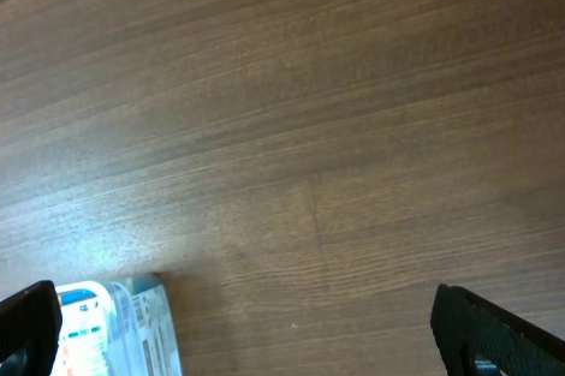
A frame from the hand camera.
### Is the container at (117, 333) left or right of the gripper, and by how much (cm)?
9.8 cm to the left.

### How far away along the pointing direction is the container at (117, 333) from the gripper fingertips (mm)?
Approximately 123 mm.

